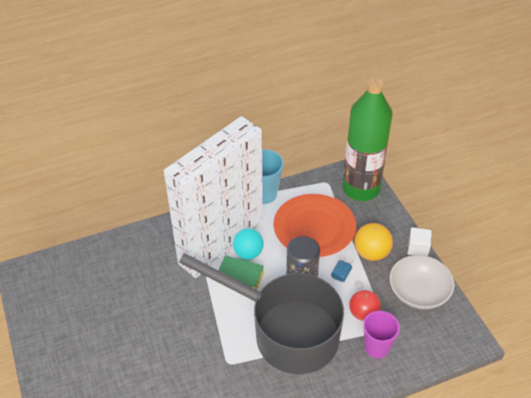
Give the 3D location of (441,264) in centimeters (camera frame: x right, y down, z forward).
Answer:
(36.3, 13.6, 155.8)

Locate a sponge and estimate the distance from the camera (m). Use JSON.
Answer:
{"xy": [242, 270], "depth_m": 1.559}

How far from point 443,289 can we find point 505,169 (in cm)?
165.8

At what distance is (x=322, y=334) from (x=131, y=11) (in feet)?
8.94

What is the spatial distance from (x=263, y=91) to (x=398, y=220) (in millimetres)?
1808

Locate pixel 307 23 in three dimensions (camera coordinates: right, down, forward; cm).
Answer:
(20.6, -86.3, 371.9)

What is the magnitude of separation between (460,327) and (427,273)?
0.14 meters

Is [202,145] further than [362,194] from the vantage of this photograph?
No

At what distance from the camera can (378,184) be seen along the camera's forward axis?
5.576ft

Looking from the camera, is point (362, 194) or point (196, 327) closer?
point (196, 327)

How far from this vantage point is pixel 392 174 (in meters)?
3.04

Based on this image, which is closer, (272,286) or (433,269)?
(272,286)

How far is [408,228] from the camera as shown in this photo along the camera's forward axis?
5.472 ft

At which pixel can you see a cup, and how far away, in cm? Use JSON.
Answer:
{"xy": [381, 331], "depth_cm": 146.7}

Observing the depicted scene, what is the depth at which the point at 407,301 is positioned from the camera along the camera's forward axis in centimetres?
153.1

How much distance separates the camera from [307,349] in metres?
1.36

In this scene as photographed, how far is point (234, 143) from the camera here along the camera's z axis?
1.43 meters

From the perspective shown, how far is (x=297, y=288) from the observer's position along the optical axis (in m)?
1.50

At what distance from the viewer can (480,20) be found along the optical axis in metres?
3.73
